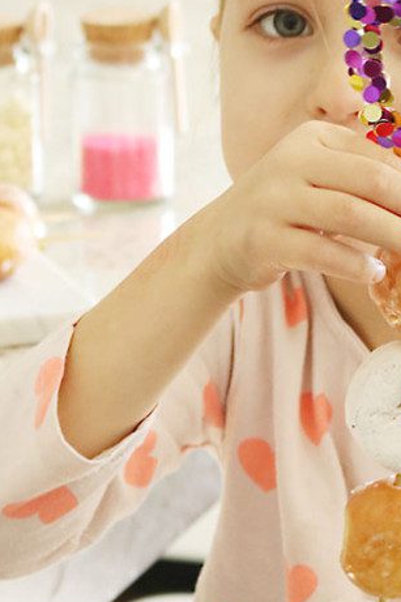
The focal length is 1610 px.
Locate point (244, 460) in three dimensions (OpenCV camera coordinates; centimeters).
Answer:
(3, 10, 98)

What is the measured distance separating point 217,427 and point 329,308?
0.34 ft

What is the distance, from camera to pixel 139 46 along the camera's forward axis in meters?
1.55

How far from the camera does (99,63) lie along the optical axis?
5.04 ft

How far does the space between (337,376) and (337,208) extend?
0.92 feet

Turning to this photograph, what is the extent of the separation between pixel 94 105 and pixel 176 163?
0.17 m

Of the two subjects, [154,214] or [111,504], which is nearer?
[111,504]

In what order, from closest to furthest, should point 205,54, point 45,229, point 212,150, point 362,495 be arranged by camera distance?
point 362,495 → point 45,229 → point 212,150 → point 205,54

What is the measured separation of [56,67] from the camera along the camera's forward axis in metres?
2.38

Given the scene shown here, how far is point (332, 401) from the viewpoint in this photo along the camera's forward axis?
0.95 m

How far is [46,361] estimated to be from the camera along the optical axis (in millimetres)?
846

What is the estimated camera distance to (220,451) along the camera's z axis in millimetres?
1013

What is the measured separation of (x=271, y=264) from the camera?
0.73m

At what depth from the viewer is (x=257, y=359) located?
38.5 inches

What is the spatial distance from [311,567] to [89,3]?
2069 millimetres

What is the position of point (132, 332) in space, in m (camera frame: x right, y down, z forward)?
(-0.03, 0.02, 0.80)

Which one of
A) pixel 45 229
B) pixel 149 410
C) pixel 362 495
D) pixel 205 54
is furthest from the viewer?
pixel 205 54

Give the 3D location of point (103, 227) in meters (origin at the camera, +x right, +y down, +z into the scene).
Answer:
(-0.08, -0.06, 1.43)

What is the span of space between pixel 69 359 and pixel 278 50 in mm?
195

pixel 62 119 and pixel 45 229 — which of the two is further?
pixel 62 119

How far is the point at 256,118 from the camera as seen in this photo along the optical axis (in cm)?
85

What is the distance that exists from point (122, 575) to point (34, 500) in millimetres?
232

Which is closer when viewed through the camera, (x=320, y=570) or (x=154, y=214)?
(x=320, y=570)
